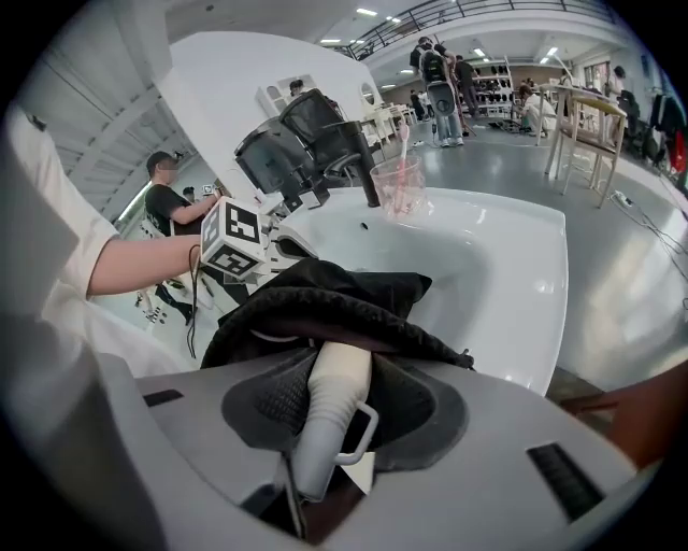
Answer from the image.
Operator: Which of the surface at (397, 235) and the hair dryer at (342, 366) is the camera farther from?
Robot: The surface at (397, 235)
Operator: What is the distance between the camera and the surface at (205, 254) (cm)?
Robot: ~16.1 centimetres
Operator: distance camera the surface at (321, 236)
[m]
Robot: ~0.527 metres
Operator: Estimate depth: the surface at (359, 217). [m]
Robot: ~0.357 metres
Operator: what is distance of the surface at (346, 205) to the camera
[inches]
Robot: ~16.5 inches
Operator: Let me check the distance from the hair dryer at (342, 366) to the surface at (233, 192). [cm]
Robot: ~214.6 centimetres
